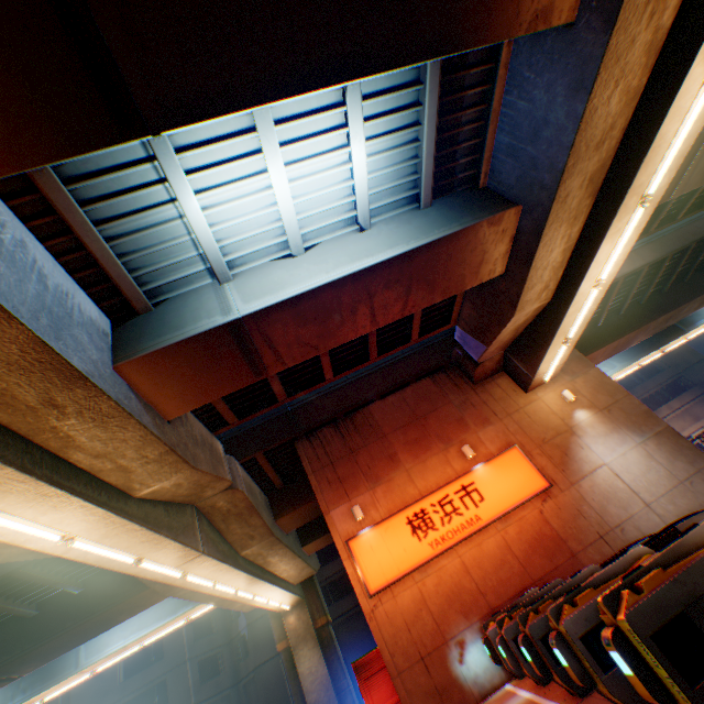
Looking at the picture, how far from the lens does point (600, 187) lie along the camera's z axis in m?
8.13

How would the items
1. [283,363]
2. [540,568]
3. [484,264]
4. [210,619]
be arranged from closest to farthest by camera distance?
[283,363] < [484,264] < [540,568] < [210,619]

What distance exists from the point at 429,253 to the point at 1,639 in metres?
21.0

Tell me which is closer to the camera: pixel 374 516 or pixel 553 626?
pixel 553 626

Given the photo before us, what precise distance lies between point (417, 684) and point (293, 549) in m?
8.71

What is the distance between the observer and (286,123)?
652 cm

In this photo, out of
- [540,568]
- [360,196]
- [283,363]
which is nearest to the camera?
[360,196]

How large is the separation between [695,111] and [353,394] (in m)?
12.2

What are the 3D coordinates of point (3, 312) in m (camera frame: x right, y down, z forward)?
(-4.42, -0.50, 4.46)

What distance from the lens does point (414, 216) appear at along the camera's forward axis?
8.83 m

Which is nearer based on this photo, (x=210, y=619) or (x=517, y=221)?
(x=517, y=221)

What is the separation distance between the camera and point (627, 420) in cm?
1280

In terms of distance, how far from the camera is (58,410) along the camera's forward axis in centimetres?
579

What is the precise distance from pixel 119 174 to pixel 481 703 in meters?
13.6

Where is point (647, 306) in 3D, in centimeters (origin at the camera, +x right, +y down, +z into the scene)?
(1729, -267, 2061)

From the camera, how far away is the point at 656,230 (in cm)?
1593

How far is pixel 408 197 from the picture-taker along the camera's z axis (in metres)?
8.97

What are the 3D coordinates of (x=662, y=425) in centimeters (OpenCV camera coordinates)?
(1109, 261, 1256)

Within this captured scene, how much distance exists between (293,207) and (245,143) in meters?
1.40

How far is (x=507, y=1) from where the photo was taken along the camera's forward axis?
17.7 ft

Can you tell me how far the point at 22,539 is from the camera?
6.58 m

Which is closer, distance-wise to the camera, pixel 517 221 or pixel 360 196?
pixel 360 196

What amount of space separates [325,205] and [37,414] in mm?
6662
